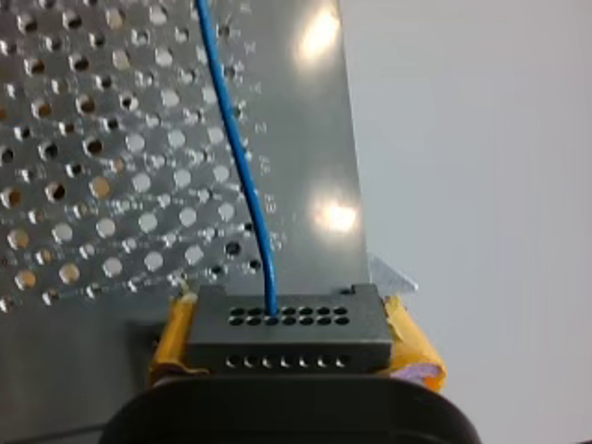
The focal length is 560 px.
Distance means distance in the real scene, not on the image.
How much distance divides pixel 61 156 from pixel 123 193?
33mm

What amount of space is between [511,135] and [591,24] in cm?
8.3

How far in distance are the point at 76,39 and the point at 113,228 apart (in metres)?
0.09

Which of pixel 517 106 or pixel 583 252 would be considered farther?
pixel 583 252

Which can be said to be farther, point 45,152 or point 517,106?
point 517,106

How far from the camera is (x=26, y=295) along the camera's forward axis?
0.862ft

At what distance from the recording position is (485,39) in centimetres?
34.1

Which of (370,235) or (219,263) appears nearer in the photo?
(219,263)

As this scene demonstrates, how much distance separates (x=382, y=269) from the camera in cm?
31.7

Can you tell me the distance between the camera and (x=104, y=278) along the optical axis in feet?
0.89

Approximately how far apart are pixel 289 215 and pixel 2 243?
5.47 inches

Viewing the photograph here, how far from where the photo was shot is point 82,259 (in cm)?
26.8

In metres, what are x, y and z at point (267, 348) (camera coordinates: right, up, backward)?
(-0.005, -0.024, -0.105)

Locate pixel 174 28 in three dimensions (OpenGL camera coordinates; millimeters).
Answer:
(-59, 94, -274)

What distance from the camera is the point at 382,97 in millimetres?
331

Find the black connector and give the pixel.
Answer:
[289, 332]

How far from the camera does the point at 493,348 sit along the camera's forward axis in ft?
1.21

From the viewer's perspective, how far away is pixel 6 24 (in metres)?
0.26
